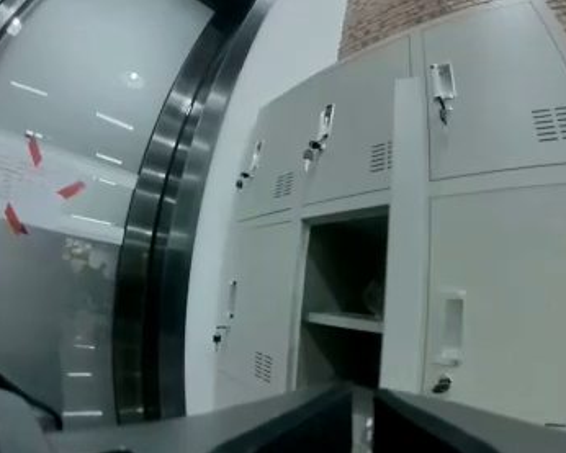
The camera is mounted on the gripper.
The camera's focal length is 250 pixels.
<question>Find the depth of point (x=507, y=244).</question>
<answer>about 9.0 inches</answer>
<question>Does the gap between the lens and point (x=190, y=221) exceed 40 inches?</question>
<answer>no</answer>
<question>Verify: point (x=331, y=182) has smaller depth from the camera than point (x=565, y=303).</question>
<answer>no</answer>
<question>When you look at this picture and think about how far things are from the camera, which would you say is nearer, point (x=308, y=282) or point (x=560, y=156)?</question>
<answer>point (x=560, y=156)</answer>
<question>What's the depth of point (x=460, y=285) in this frame?</question>
<answer>about 10.4 inches</answer>
